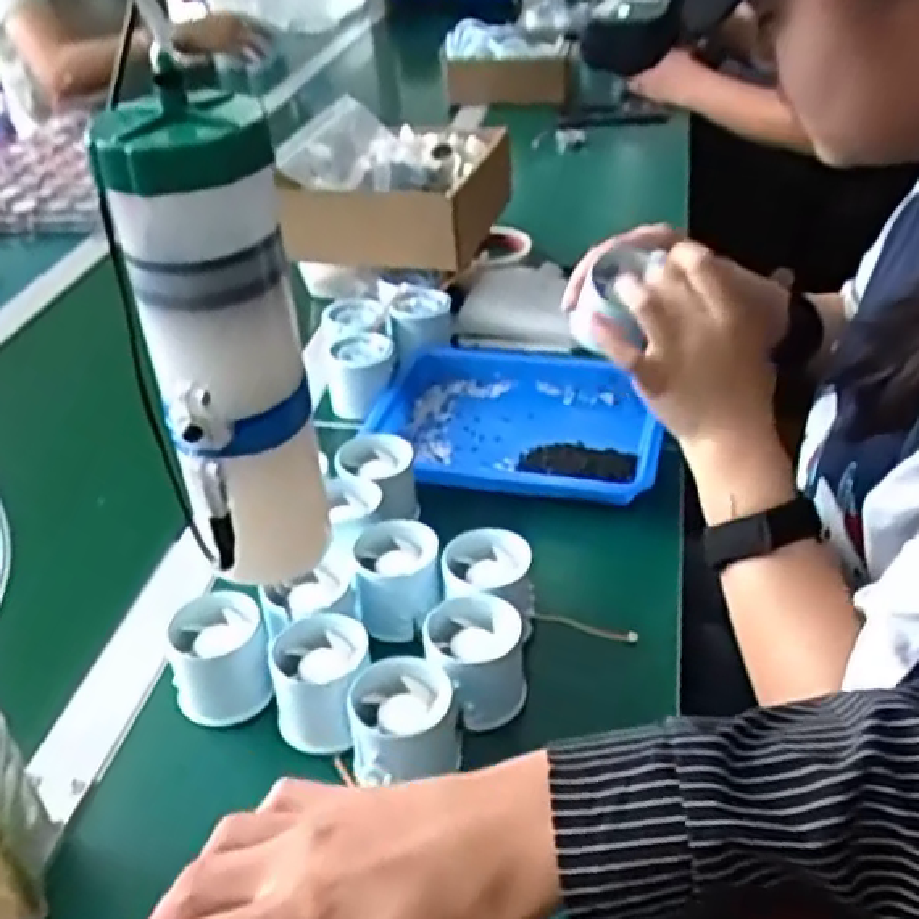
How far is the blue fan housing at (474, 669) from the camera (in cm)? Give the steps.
Opposite edges: (478, 592), (478, 733)
Physical span ≈ 7.7 cm
Span in the image = 733 - 592 = 141 px
Focal length ≈ 980 px
Depth = focal length * physical span / span in the image = 980 * 7.7 / 141 = 53.5 cm
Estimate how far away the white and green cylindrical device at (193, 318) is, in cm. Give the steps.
Opposite edges: (162, 51), (269, 585)
Physical span ≈ 20.1 cm
Span in the image = sqrt((269 - 162)^2 + (585 - 51)^2) = 545 px
Depth = focal length * physical span / span in the image = 980 * 20.1 / 545 = 36.1 cm
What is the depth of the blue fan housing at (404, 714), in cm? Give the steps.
Opposite edges: (400, 656), (400, 782)
Physical span ≈ 6.5 cm
Span in the image = 782 - 656 = 126 px
Depth = focal length * physical span / span in the image = 980 * 6.5 / 126 = 50.6 cm
